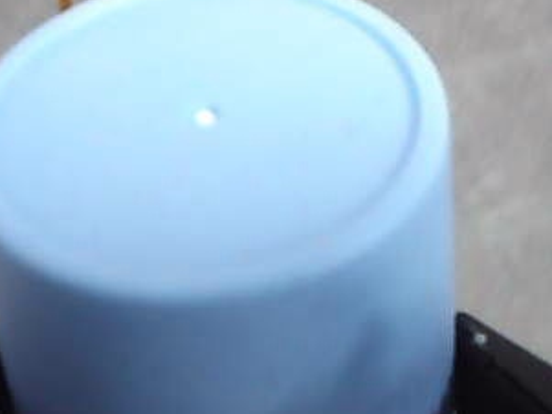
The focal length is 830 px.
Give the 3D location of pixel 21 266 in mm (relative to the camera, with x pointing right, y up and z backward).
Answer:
(-26, -6, -84)

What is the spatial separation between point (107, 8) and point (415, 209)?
49 mm

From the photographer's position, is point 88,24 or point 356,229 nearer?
point 356,229

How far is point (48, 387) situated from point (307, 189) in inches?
1.43

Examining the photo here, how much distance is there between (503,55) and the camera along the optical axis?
1.173 feet

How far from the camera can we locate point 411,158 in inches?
3.53

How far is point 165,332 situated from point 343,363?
0.065 ft

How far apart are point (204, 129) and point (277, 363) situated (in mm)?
27

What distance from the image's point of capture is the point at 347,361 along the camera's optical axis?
3.53 inches

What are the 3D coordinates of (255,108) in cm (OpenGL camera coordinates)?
(-0.2, 1.1, -9.5)

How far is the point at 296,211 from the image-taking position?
3.37 inches

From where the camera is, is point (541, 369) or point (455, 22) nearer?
point (541, 369)

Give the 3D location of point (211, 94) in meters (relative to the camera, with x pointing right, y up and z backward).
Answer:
(-0.007, 0.013, -0.096)

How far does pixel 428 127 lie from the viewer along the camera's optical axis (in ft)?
0.304

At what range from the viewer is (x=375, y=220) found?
0.281 feet

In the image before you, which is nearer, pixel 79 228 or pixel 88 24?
pixel 79 228

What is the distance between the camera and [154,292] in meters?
0.080

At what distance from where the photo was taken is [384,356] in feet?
0.305

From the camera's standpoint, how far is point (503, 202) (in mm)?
310

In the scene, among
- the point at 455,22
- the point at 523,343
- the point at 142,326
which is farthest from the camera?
the point at 455,22

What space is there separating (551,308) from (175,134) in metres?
0.220

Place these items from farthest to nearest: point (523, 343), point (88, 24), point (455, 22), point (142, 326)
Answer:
1. point (455, 22)
2. point (523, 343)
3. point (88, 24)
4. point (142, 326)

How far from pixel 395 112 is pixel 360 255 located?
19 mm
